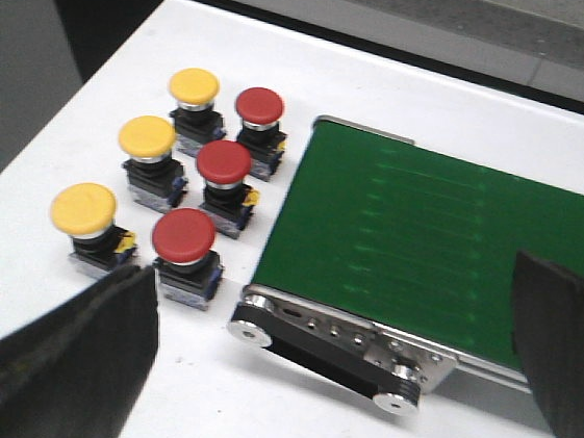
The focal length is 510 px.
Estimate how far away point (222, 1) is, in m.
0.587
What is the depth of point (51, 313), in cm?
7.2
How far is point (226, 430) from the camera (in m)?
0.316
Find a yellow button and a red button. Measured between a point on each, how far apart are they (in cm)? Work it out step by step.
Yellow button: pixel (84, 208), depth ≈ 31.5 cm
Red button: pixel (183, 234), depth ≈ 31.1 cm
Difference across the image ≈ 6.3 cm
Depth difference = 31.5 - 31.1 = 0.4 cm
Straight-line distance = √(difference across the image² + depth difference²) = √(6.3² + 0.4²) = 6.3 cm
